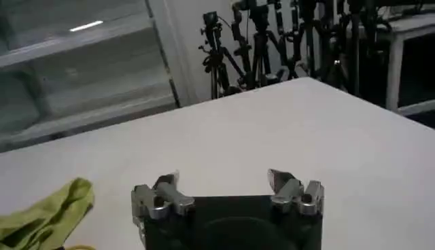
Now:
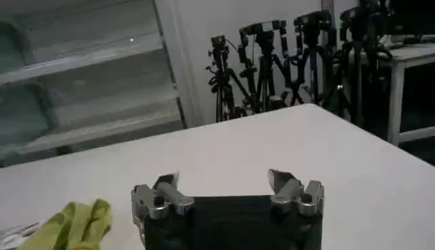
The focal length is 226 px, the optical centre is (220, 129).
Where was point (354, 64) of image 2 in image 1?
[352, 39]
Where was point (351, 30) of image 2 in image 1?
[349, 2]
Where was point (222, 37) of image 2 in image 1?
[214, 13]
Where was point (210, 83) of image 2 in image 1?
[204, 63]
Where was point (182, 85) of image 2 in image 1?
[175, 67]
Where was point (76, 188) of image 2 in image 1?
[67, 172]
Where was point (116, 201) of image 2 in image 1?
[108, 182]
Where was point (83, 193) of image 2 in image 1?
[74, 177]
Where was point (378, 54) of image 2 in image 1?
[376, 26]
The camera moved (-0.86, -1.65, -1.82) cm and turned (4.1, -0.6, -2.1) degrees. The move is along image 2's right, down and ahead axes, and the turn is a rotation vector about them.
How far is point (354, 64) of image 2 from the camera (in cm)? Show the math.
Same point in image 1: (352, 39)
Lens distortion: small
Without the rotation = (352, 39) rotated by (-4.1, 0.6, 2.1) degrees = (355, 62)
Shift in y = 62 − 64 = -2 px, too small to triangulate
Depth by eye ≈ 126.9 cm
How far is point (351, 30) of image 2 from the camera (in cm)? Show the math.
Same point in image 1: (349, 2)
Lens distortion: small
Without the rotation = (349, 2) rotated by (-4.1, 0.6, 2.1) degrees = (352, 26)
Shift in y = 26 − 30 = -4 px, too small to triangulate
Depth by eye ≈ 127.1 cm
